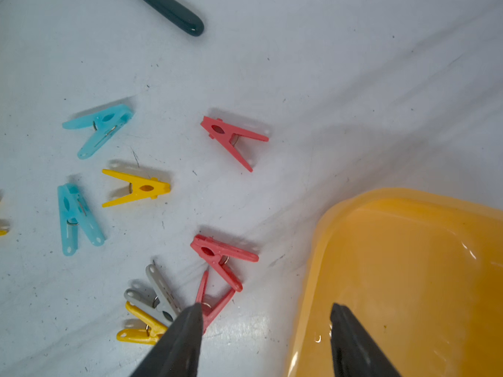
What's the remaining forward stroke to the yellow plastic clothespin at <135, 336>?
Approx. 66 millimeters
fingertips to the red plastic clothespin at <220, 305> under 200 millimeters? Write 1 for yes and 0 for no.
1
Which direction along the image's vertical axis must the gripper shift to point at the yellow plastic clothespin at <135, 336>?
Down
left/right distance from the fingertips to the yellow plastic clothespin at <135, 336>
111 millimeters left
